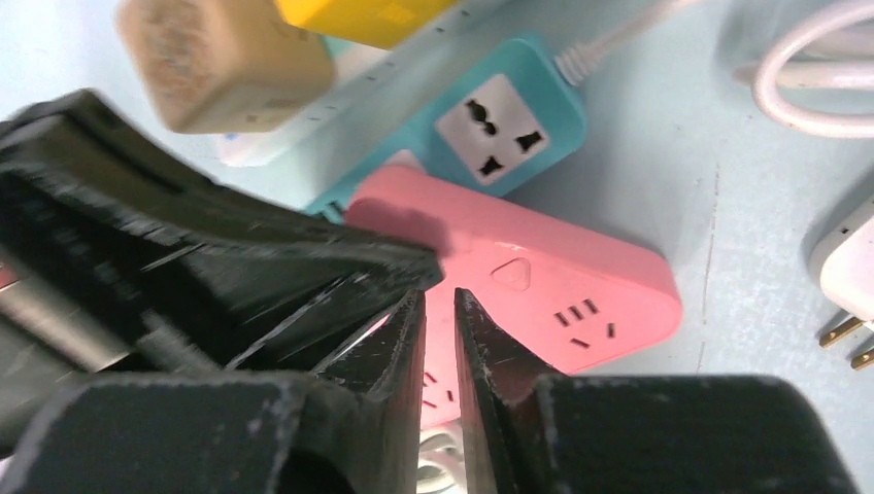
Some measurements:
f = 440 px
From fingertips to the white plug near (842,259), what's the distance?
Close to 13.8 cm.

